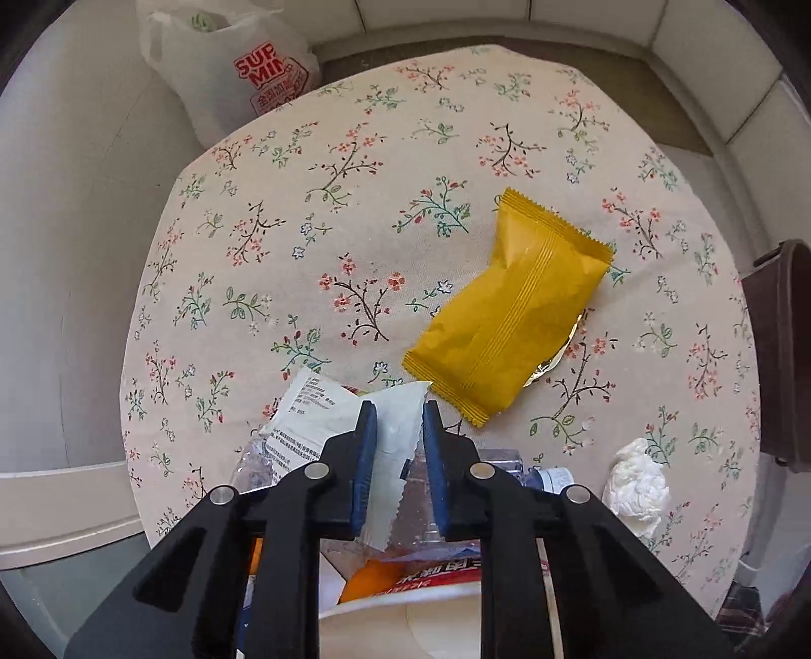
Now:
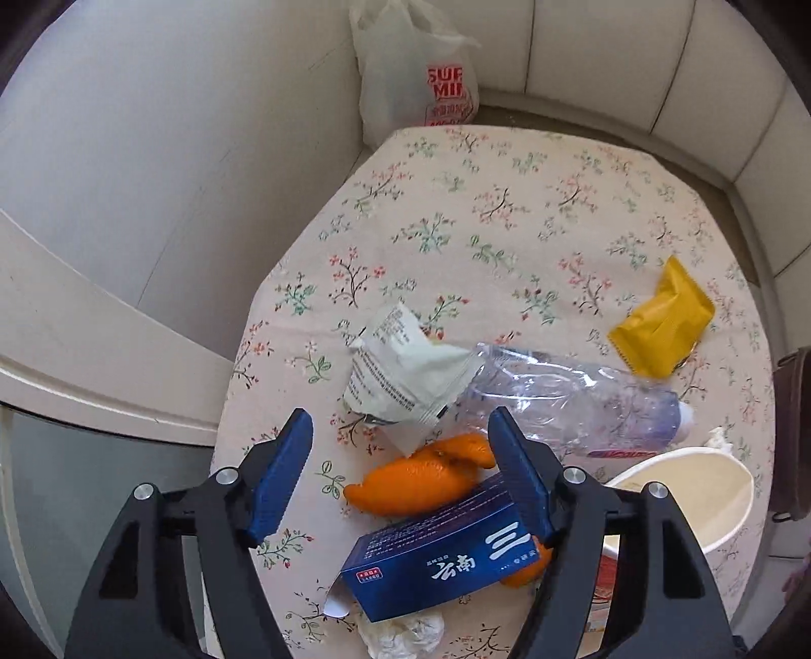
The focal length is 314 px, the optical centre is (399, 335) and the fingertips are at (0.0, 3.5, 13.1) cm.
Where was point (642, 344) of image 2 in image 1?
[452, 370]
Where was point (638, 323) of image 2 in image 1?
[440, 340]
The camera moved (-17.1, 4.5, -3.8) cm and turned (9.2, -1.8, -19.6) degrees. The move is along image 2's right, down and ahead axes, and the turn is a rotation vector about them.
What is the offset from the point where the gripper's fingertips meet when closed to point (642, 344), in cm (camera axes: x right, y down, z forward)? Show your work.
Match in image 1: (452, 370)
Lens distortion: too large to triangulate
Depth ≈ 19.1 cm
Right of the camera ≈ 19.1 cm
Down from the camera ≈ 0.8 cm
Offset = (right, down, depth) - fingertips = (19.1, 0.8, 19.1) - (0.0, 3.5, 13.1) = (19.1, -2.7, 6.0) cm
Would the fingertips close on that exact spot? no
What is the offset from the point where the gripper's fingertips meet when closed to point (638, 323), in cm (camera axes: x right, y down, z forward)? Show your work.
Match in image 1: (440, 340)
Lens distortion: too large to triangulate
Depth ≈ 19.5 cm
Right of the camera ≈ 19.0 cm
Down from the camera ≈ -0.9 cm
Offset = (right, down, depth) - fingertips = (19.0, -0.9, 19.5) - (0.0, 3.5, 13.1) = (19.0, -4.4, 6.4) cm
Would the fingertips close on that exact spot? no
